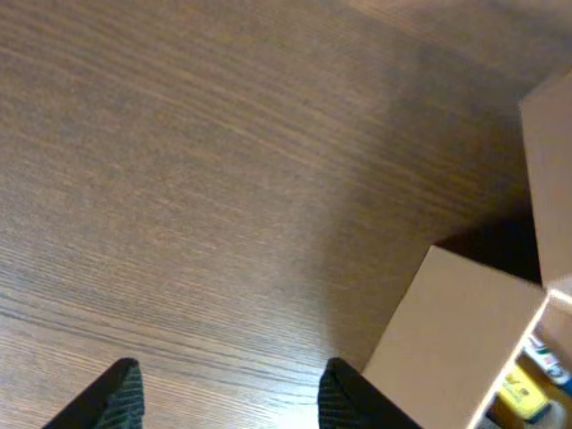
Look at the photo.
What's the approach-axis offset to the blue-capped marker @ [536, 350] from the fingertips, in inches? 7 in.
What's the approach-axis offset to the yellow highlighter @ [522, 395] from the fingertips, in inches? 6 in.
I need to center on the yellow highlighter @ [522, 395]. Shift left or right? Right.
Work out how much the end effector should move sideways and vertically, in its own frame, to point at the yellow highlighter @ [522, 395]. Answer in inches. Right 8 in, down 7 in.
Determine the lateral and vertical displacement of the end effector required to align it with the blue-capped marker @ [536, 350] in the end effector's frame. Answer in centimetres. Right 23 cm, down 15 cm.
